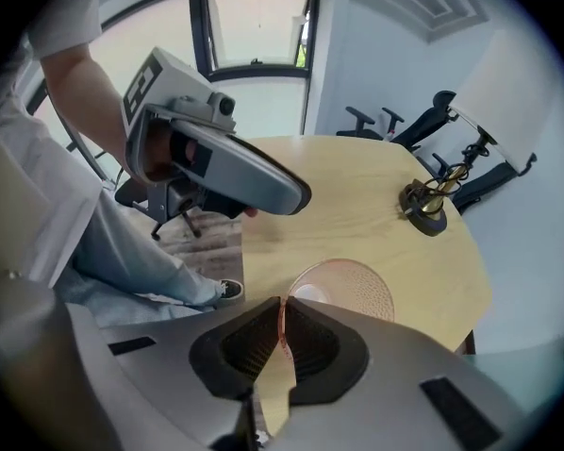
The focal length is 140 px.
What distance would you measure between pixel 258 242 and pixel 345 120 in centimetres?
148.8

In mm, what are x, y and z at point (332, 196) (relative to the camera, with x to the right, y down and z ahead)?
(93, -53, 254)

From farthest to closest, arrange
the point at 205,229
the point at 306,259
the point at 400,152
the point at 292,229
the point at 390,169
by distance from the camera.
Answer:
the point at 205,229 > the point at 400,152 > the point at 390,169 > the point at 292,229 > the point at 306,259

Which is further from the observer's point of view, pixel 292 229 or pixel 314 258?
pixel 292 229

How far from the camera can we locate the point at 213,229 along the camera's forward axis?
0.96 metres

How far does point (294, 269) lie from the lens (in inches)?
7.28

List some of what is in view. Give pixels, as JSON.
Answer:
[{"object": "cup", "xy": [349, 282]}]

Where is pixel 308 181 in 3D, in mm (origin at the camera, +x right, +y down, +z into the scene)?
(53, -87, 274)

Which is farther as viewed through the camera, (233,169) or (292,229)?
(292,229)

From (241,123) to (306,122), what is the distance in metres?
0.64

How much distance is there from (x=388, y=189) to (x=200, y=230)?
1.08 m

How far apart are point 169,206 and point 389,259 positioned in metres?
0.29

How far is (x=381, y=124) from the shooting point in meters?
1.12

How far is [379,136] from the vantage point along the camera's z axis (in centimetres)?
110.6

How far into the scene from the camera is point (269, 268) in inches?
7.25

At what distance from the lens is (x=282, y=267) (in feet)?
0.61

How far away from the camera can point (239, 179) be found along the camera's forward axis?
8.3 centimetres

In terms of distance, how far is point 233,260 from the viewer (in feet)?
2.81
